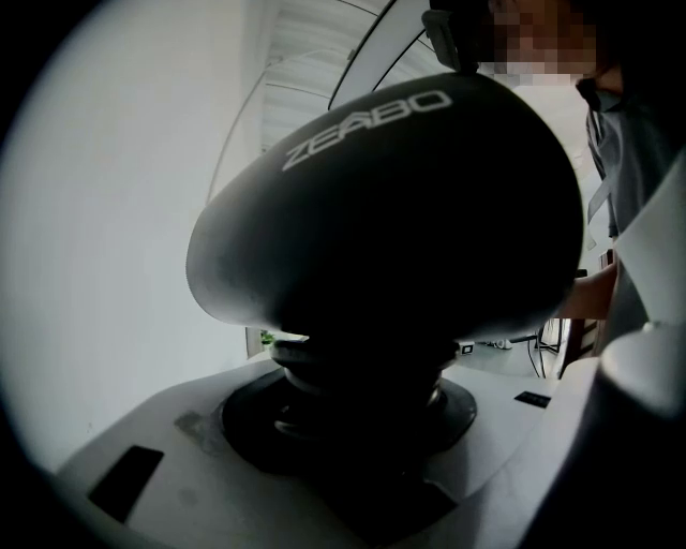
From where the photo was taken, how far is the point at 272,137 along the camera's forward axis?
1.029 meters

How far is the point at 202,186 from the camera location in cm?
36.2

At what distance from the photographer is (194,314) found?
38.4cm

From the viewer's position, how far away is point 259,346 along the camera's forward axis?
4.480 ft

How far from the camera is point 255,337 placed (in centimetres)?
136.8
